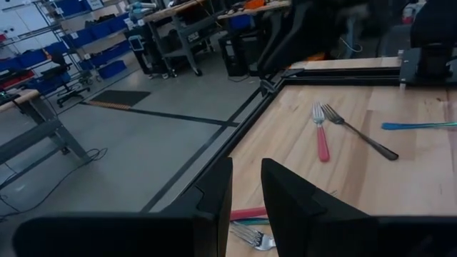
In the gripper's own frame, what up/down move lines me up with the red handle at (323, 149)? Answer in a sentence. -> For the arm to point straight at the red handle at (323, 149), its up/down shift in the end effector's frame is 14.0cm down.
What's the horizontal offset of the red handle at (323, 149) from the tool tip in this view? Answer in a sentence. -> To be in line with the red handle at (323, 149), the fingertips should slide 17.7cm to the right.
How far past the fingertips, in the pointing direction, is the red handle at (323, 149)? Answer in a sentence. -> The along-axis distance from the fingertips to the red handle at (323, 149) works out to 33.0cm.
